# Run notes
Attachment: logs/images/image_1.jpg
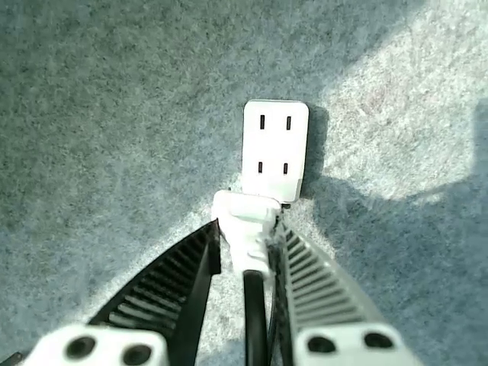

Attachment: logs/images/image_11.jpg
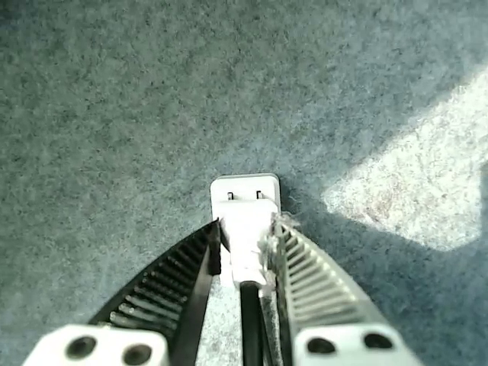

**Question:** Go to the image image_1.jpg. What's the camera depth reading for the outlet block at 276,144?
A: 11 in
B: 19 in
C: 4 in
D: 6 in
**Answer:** D: 6 in

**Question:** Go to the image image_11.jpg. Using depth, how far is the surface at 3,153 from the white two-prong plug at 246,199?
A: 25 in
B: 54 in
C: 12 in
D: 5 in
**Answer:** D: 5 in

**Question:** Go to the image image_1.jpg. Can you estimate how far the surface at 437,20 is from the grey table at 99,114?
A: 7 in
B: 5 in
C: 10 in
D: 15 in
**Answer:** A: 7 in

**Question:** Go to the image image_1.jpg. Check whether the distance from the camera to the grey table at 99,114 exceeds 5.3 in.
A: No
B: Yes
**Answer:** B: Yes

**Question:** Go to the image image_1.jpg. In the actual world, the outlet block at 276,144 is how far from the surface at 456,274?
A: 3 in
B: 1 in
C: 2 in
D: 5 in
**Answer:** D: 5 in

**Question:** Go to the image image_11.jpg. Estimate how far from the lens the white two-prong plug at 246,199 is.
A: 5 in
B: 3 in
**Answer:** A: 5 in

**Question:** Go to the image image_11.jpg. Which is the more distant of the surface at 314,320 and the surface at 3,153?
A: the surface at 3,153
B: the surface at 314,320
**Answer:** A: the surface at 3,153

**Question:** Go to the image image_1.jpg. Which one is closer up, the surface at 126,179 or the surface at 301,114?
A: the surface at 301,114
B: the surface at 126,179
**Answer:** A: the surface at 301,114

